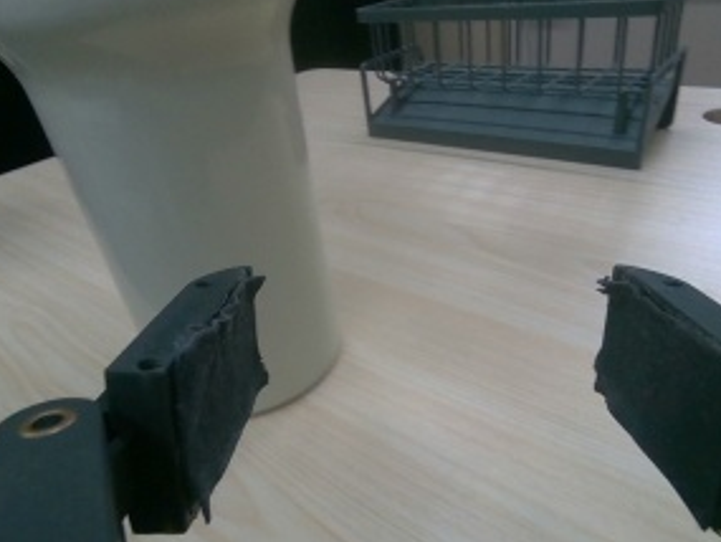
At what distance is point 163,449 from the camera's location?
0.227 feet

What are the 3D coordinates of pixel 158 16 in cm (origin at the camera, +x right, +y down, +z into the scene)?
(-5.1, -6.5, 14.0)

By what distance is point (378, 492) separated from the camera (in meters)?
0.192

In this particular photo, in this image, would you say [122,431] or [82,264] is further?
[82,264]

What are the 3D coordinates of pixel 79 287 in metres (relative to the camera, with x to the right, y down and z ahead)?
(-0.172, 0.010, 0.342)

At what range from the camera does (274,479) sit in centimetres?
20.2

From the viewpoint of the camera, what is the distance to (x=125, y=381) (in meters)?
0.067

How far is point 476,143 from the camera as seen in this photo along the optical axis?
436 millimetres

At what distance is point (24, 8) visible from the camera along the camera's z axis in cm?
13.6

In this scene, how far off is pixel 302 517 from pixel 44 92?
0.154 meters

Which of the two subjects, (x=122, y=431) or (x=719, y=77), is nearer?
(x=122, y=431)

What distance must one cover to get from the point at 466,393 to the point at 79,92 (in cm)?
17.2

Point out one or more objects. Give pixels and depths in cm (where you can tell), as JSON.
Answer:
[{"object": "tumbler", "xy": [188, 150]}, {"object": "basket", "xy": [529, 74], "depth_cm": 46.9}]

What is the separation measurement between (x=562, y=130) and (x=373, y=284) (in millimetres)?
206

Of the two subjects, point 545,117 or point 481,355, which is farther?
point 545,117

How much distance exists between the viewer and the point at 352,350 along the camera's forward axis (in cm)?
25.8

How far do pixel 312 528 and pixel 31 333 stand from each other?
21.0 cm

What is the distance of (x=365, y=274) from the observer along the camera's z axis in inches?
12.26
